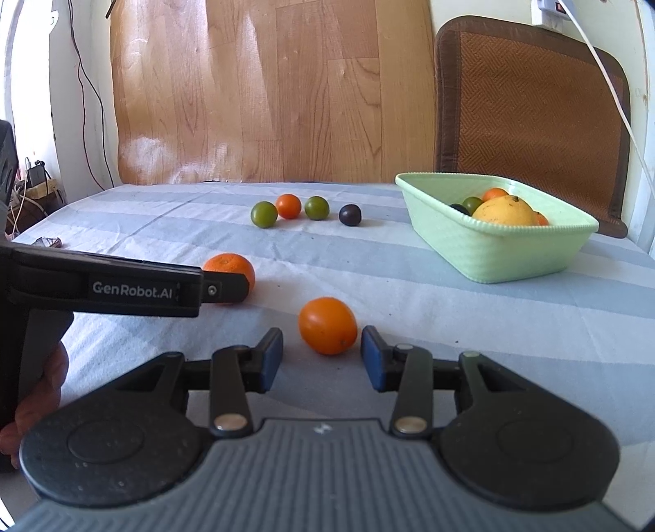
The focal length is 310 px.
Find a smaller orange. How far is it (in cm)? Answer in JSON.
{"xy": [287, 206], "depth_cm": 34.1}
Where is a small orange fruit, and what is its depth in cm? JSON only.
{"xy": [326, 322], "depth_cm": 13.8}
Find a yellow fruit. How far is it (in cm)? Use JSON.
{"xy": [506, 209], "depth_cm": 20.2}
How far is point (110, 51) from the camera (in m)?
0.523
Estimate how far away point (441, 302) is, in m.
0.199
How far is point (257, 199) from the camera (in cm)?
43.6
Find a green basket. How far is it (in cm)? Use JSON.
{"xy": [485, 252], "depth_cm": 19.3}
